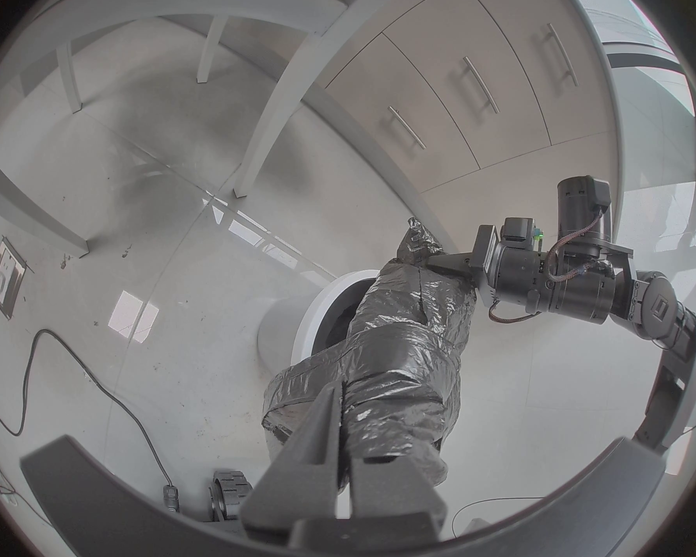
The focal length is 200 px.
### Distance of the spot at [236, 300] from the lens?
approximately 0.359 m

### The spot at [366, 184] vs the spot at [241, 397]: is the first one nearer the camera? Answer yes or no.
no

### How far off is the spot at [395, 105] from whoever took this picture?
approximately 0.426 m

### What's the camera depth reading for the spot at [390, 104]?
approximately 0.425 m

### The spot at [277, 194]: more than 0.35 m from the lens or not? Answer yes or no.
yes

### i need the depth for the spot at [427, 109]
approximately 0.406 m

